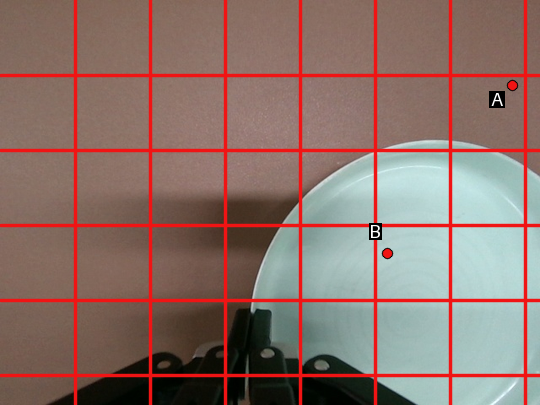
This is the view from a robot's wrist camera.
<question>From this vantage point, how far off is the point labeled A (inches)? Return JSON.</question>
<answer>{"answer_in": 7.0}</answer>
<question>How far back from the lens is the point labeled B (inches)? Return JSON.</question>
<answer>{"answer_in": 6.9}</answer>
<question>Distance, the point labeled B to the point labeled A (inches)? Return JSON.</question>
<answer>{"answer_in": 4.6}</answer>
